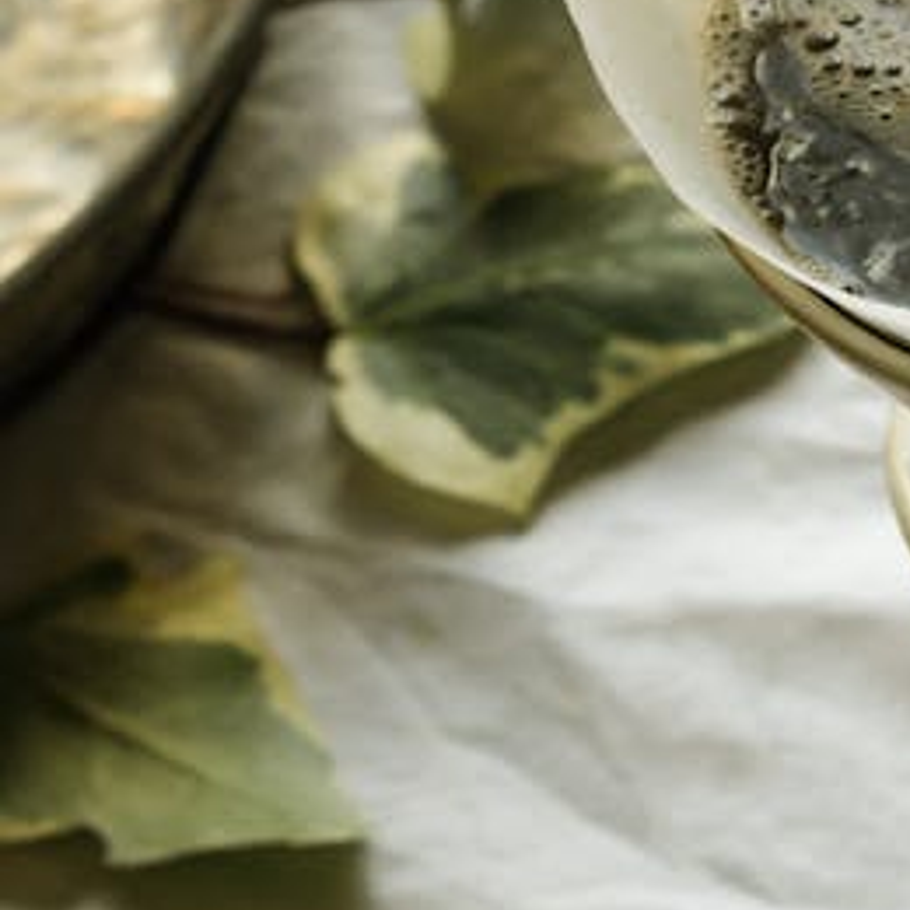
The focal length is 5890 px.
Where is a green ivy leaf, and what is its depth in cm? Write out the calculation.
Pixel: (509, 313)
Endpoints: (323, 313), (785, 320)
Span in the image = √((785 − 323)² + (320 − 313)²) = 462 px
Actual span ≈ 6.5 cm
Distance from the camera = focal length × actual span / span in the image = 5890 × 6.5 / 462 = 82.9 cm
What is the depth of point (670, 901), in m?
0.774
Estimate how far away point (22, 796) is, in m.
0.777
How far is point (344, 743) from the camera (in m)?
0.789
